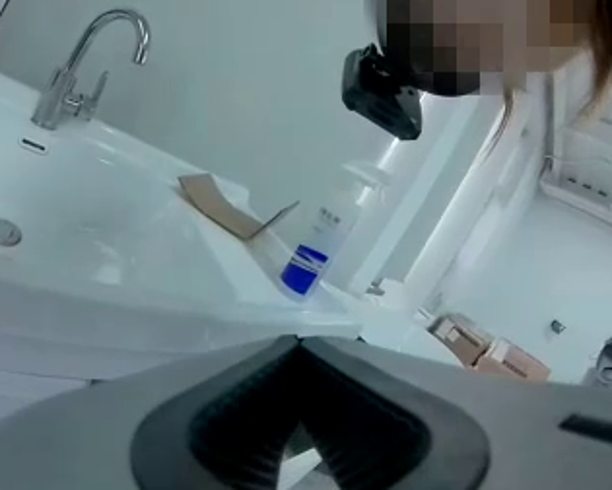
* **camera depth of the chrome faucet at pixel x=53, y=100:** 377mm
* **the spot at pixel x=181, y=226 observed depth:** 507mm
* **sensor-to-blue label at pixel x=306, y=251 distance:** 464mm
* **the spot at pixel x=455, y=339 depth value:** 2652mm
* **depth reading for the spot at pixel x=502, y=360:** 2318mm
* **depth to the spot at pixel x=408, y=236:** 2038mm
